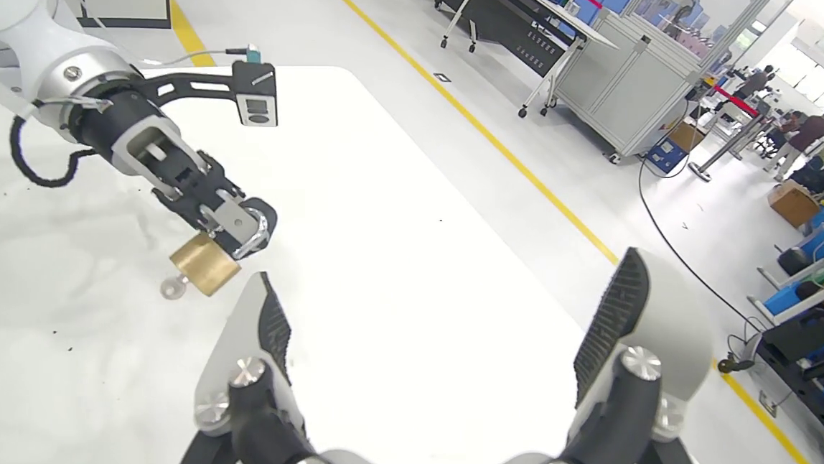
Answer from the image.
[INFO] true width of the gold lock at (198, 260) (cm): 4.4
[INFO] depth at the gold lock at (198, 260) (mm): 261
